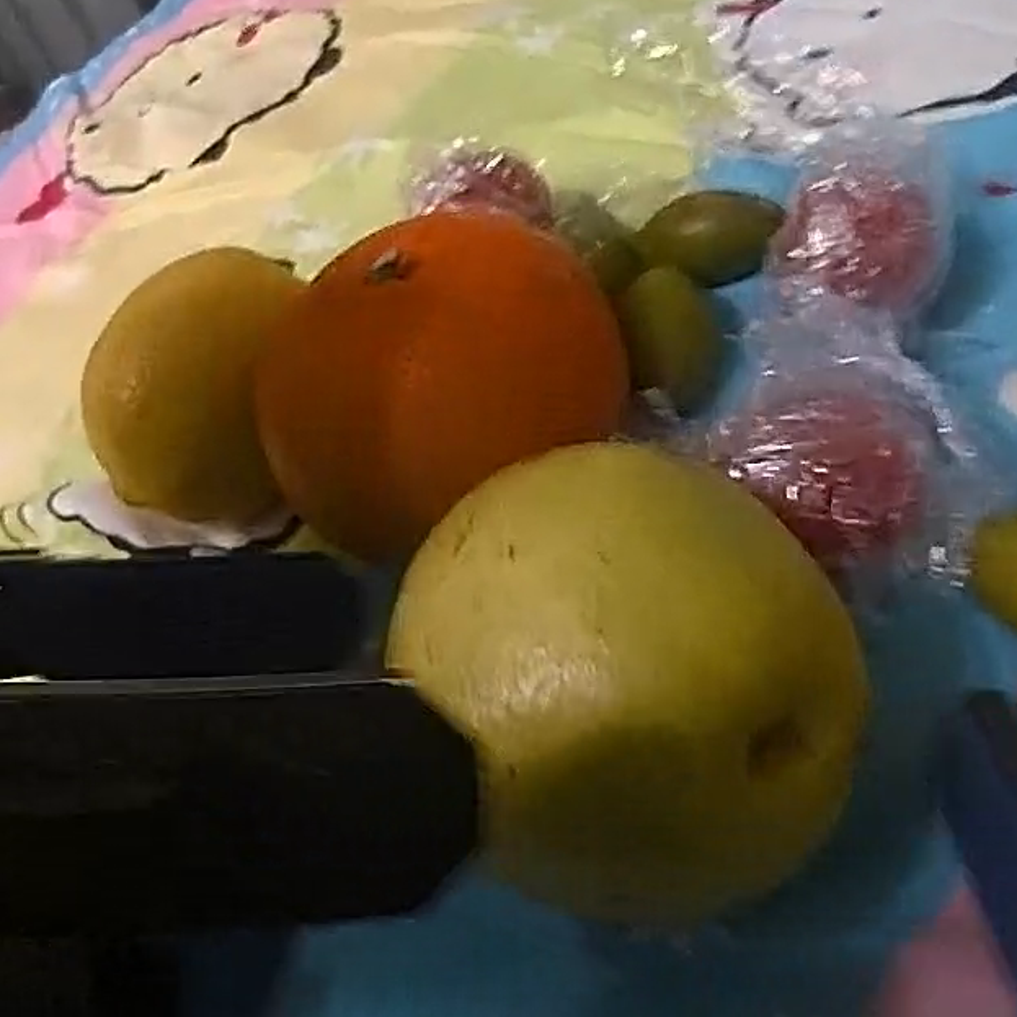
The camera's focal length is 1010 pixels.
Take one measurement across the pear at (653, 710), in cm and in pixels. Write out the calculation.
Actual size: about 5.4 cm
Edge pixels: (529, 459), (749, 903)
Size in the image = sqrt((749 - 529)^2 + (903 - 459)^2) = 496 px
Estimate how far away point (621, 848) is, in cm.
9.4
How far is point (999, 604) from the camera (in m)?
0.127
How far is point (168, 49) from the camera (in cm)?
43.0
